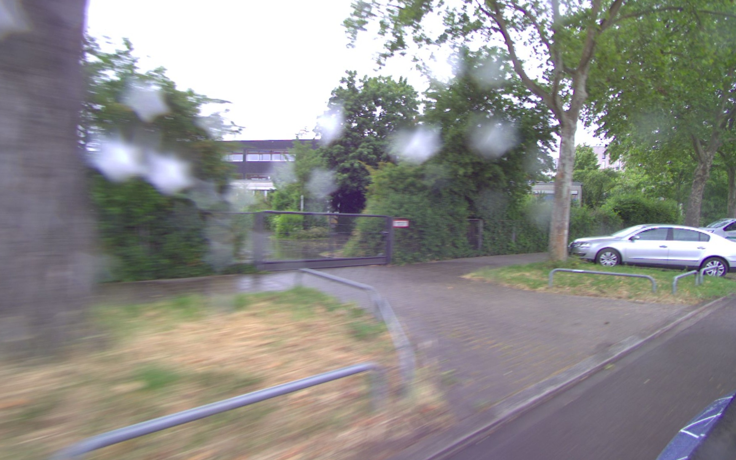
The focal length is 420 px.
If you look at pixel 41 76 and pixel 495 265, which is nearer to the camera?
pixel 41 76

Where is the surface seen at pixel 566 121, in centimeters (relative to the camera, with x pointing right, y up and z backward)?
(522, 276, -1113)

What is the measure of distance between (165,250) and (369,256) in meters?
5.31

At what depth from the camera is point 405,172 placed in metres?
13.3

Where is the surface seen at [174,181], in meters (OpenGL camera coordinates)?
(-3.78, 0.91, -8.04)

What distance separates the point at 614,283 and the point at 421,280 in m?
3.99

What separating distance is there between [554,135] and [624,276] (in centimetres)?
608

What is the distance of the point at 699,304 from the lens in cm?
807

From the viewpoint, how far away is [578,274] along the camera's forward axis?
992 cm

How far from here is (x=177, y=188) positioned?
7599 mm

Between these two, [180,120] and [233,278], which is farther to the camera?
[233,278]

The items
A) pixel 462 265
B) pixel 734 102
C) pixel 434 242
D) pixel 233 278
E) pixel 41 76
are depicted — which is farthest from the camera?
pixel 734 102

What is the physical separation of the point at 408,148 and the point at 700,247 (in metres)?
9.05

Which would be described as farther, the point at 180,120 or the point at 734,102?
the point at 734,102

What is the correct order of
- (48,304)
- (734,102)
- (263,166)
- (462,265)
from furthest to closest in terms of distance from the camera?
(263,166) > (734,102) > (462,265) > (48,304)

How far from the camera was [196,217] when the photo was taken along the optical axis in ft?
27.5

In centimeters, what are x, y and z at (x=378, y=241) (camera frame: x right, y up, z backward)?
(33, -32, -1280)

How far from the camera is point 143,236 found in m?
7.65

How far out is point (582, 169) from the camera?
121 feet

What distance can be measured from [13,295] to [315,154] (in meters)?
27.4

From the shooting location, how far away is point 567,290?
8618mm

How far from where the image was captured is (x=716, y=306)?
314 inches

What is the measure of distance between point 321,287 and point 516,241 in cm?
1088
